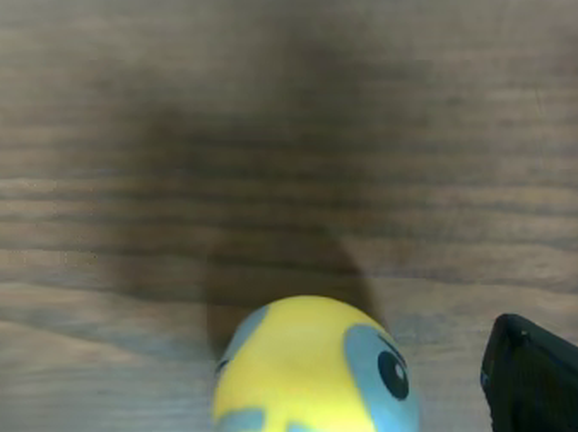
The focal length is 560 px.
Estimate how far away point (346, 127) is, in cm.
22.0
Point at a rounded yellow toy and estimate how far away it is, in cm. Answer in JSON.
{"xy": [315, 395], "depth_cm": 13.5}
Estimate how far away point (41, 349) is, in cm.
20.7
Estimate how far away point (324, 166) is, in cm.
21.6
